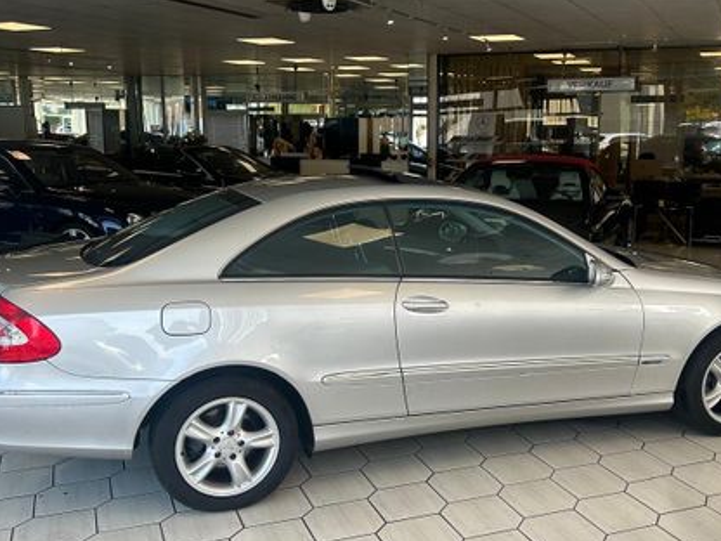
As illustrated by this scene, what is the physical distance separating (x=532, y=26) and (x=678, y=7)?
2.14 meters

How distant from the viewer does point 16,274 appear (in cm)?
337

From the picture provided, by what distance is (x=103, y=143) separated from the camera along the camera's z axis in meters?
23.2

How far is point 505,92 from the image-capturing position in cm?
1355

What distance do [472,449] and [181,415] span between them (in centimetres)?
150

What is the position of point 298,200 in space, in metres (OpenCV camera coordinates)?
(-0.26, -0.30, 3.44)

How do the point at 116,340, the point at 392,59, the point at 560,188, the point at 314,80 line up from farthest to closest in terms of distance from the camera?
the point at 314,80, the point at 392,59, the point at 560,188, the point at 116,340

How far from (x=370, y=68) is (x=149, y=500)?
15.5 metres

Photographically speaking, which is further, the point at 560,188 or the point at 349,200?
the point at 560,188

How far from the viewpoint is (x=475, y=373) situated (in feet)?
11.3

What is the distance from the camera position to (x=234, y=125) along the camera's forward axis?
24.7m

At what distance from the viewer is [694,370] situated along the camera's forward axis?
382 centimetres

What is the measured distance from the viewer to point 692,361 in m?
3.82

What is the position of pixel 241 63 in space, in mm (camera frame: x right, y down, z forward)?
(-2536, -4453, 17252)

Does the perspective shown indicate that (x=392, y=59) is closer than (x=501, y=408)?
No

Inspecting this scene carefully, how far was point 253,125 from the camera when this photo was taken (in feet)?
80.3

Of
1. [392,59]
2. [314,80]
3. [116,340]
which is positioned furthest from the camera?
[314,80]

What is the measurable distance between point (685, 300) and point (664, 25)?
6.86 m

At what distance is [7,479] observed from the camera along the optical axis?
12.2ft

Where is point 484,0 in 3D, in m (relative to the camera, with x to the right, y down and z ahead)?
(1.22, -2.65, 7.74)

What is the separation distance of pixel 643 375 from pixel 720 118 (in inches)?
371

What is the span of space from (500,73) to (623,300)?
34.7 ft

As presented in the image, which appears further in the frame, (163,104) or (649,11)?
(163,104)
